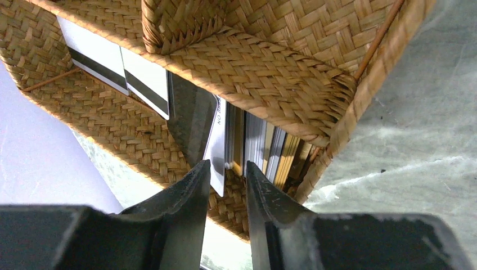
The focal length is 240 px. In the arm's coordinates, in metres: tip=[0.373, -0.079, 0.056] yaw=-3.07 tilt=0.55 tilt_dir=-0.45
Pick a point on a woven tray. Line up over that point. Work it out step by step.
Woven tray: pixel (292, 63)
Going straight down, the gripper lands at: (230, 162)
Gap right in the picture ~ 0.023 m
Gap up in the picture ~ 0.059 m
Picture right, in the arm's axes = (cos(yaw), sin(yaw)) = (cos(-3.07), sin(-3.07)) = (-0.997, -0.072)
Picture up, in the arm's axes = (-sin(yaw), cos(yaw)) = (0.072, -0.997)
Move = gap right * picture right + gap up * picture up = 0.023 * (-0.997, -0.072) + 0.059 * (0.072, -0.997) = (-0.019, -0.060) m
Goal = tip + move = (0.373, -0.079) + (-0.019, -0.060) = (0.354, -0.139) m
Distance to move = sqrt((-0.019)**2 + (-0.060)**2) = 0.063 m
Lined up before moving (within 0.02 m)? 0.063 >= 0.02, so no
